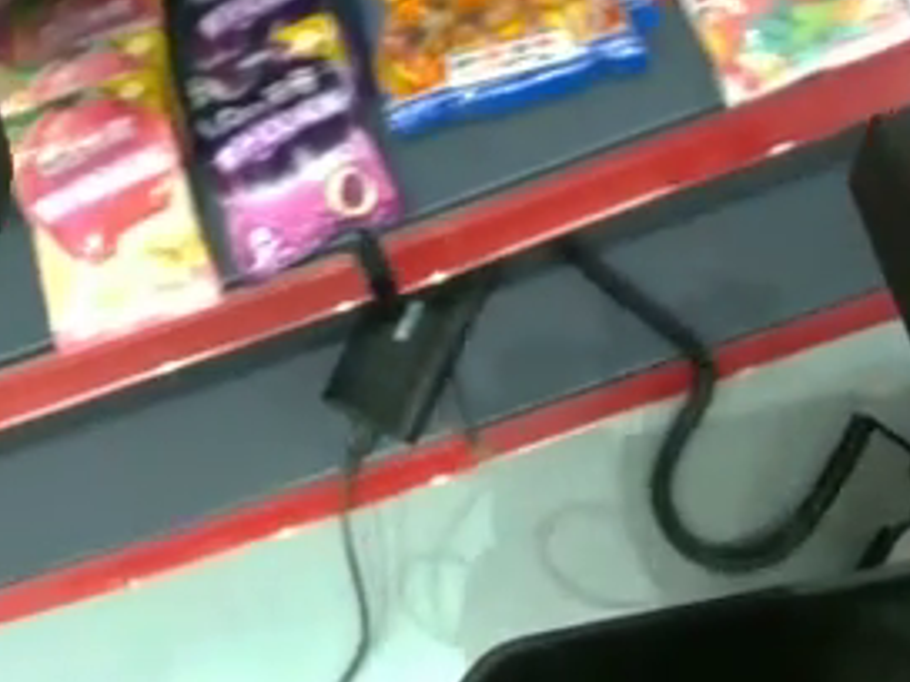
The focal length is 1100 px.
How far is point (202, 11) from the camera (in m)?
0.763
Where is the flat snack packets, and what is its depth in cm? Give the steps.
Pixel: (292, 115)
Endpoints: (186, 115), (360, 68)
Size in the image = sqrt((360 - 186)^2 + (115 - 68)^2) = 180 px
True size ≈ 12.3 cm
Distance from the camera = focal length * true size / size in the image = 1100 * 12.3 / 180 = 75.2 cm
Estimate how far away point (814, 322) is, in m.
1.014
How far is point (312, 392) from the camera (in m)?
1.063
